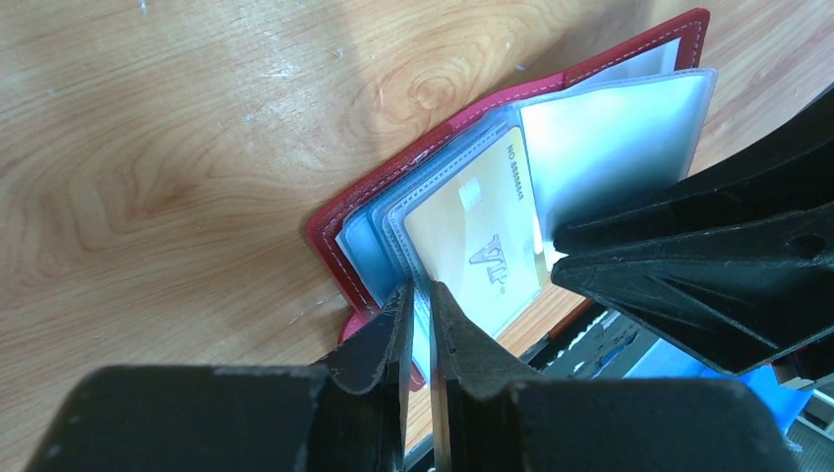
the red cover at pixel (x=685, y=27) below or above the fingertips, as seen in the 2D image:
above
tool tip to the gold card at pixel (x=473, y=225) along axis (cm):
1.8
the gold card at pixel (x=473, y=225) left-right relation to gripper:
right
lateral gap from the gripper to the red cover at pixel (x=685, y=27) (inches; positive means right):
3.6
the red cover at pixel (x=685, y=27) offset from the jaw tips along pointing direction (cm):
6.7
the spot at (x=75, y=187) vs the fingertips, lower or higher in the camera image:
higher
